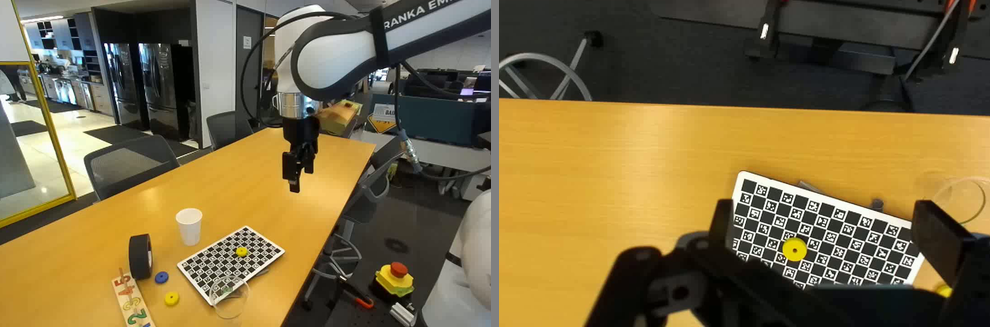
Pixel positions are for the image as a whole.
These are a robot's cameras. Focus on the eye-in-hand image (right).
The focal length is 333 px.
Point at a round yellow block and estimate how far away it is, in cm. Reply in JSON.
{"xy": [793, 248], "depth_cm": 51.1}
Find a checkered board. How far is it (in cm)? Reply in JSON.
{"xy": [855, 245], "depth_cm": 50.4}
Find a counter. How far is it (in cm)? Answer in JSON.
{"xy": [582, 190], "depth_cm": 55.3}
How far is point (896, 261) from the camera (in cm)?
50.4
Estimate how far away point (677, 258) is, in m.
0.114
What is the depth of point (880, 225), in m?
0.490
